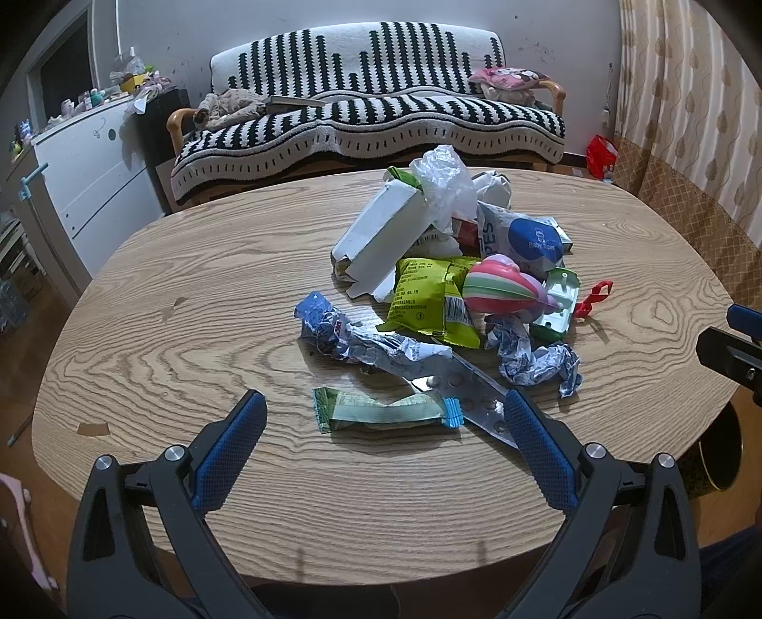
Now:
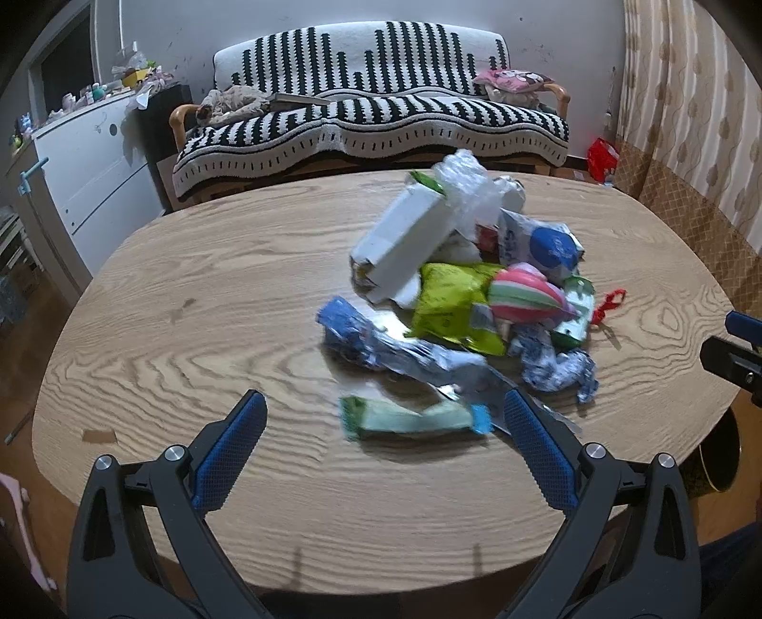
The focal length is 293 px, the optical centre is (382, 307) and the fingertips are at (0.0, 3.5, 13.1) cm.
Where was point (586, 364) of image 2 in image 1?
[566, 358]
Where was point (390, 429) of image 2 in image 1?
[358, 420]
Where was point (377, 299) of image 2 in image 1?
[356, 294]
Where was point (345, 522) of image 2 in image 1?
[316, 513]
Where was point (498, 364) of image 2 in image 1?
[474, 357]
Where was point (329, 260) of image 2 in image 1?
[313, 257]
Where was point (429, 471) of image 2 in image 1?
[401, 464]
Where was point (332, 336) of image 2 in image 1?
[307, 330]
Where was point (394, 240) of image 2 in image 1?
[372, 236]
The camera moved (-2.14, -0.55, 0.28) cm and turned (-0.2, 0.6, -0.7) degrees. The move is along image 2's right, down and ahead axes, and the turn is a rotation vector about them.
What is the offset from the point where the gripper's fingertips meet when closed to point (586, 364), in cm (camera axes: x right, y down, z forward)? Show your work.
Same point in image 1: (566, 358)
Lens distortion: too large to triangulate
Estimated depth ≈ 17.9 cm
Right of the camera ≈ 15.4 cm
Down from the camera ≈ 4.3 cm
Offset = (right, down, depth) - fingertips = (15.4, 4.3, 17.9) - (0.0, 3.5, 13.1) = (15.4, 0.8, 4.8) cm
Would the fingertips close on that exact spot? no
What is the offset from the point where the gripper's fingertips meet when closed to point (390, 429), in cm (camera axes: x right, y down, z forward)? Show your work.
Same point in image 1: (358, 420)
Lens distortion: small
Corrected for the turn = (358, 420) rotated by (0.2, -0.6, 0.7) degrees = (354, 419)
Parallax in x = 354 - 390 = -36 px
Pixels from centre = 354 - 382 = -28 px
Depth = (focal length * move right - pixels from centre * move ahead) / parallax = (293 * (-2.14) - (-28) * 0.28) / (-36) = (-627.02 - (-7.84)) / (-36) = -619.18 / (-36) = 17.2 cm
Right of the camera ≈ 0.5 cm
Down from the camera ≈ 7.6 cm
Offset = (right, down, depth) - fingertips = (0.5, 7.6, 17.2) - (0.0, 3.5, 13.1) = (0.5, 4.1, 4.1) cm
Would the fingertips close on that exact spot? no
